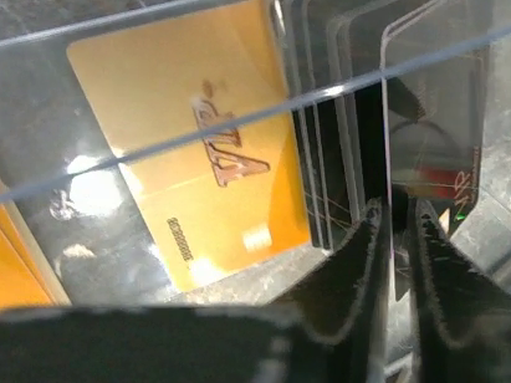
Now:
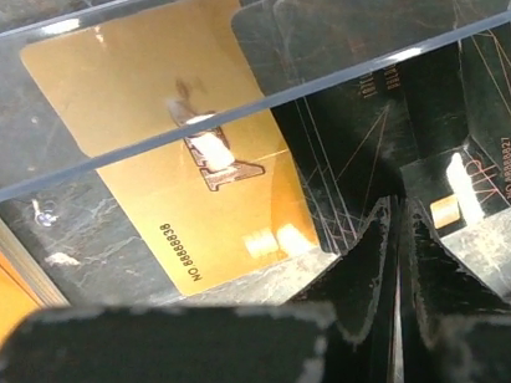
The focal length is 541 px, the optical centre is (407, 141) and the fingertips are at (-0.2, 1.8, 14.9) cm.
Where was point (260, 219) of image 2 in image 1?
[259, 214]
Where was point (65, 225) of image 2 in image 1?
[87, 217]
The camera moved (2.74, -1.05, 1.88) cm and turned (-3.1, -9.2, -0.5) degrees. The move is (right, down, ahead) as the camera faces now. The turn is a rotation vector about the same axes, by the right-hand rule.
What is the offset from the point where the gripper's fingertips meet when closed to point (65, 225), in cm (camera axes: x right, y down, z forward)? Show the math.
Same point in image 1: (87, 217)
Lens distortion: small
Corrected for the turn = (87, 217) rotated by (3.1, 9.2, 0.5) degrees = (196, 181)
Parallax in x = 196 − 65 = 131 px
Pixels from centre = 196 − 407 = -211 px
Depth = (focal length × move right − pixels from centre × move ahead) / parallax = (541 × 2.74 − (-211) × 1.88) / 131 = (1482.34 − (-396.68)) / 131 = 1879.02 / 131 = 14.3 cm
Right of the camera = (x − centre x) × depth / focal length = (65 − 407) × 14.3 / 541 = -9.0 cm
Down from the camera = (y − centre y) × depth / focal length = (225 − 141) × 14.3 / 541 = 2.2 cm
From the fingertips = (right, down, depth) − fingertips = (-9.0, 2.2, 14.3) − (-0.2, 1.8, 14.9) = (-8.8, 0.4, -0.6) cm
Between the fingers? no
